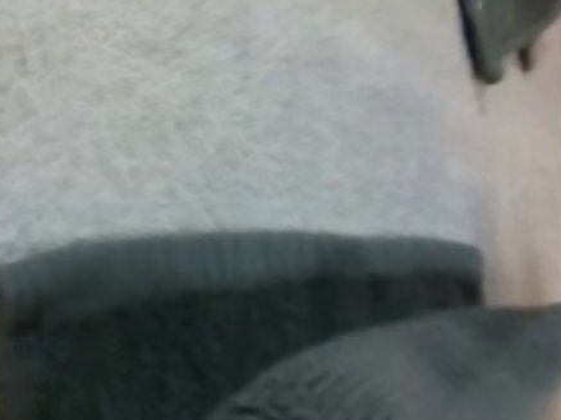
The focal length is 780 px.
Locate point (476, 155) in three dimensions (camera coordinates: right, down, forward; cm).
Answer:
(10.0, -2.8, 40.5)

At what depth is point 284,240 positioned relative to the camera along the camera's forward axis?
218mm

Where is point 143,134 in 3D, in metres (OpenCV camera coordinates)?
(-0.032, -0.018, 0.185)

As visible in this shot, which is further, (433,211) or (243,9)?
(433,211)

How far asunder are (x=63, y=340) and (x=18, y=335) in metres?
0.010

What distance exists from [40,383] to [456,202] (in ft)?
0.894

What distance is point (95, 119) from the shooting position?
0.171 metres

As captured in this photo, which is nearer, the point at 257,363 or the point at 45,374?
the point at 45,374

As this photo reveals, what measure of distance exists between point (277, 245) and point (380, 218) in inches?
3.73

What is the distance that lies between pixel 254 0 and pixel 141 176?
3.01 inches

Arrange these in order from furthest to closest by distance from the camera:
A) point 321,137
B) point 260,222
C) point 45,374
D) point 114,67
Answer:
point 321,137 > point 260,222 > point 114,67 > point 45,374

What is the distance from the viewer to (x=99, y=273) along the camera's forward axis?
15.1 centimetres

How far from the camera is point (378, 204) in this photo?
297 mm

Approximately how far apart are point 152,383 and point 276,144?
0.101 metres

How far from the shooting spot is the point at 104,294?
147 mm

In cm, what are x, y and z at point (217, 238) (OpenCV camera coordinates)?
(-1.6, 0.7, 19.4)

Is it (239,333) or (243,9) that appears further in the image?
(243,9)

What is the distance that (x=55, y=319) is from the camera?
138 mm

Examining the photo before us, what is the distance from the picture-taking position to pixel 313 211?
254mm

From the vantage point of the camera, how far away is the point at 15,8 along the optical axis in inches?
6.08

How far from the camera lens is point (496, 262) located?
1.400 ft

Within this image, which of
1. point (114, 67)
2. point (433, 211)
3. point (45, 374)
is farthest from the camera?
point (433, 211)

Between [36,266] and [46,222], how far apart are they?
11 mm
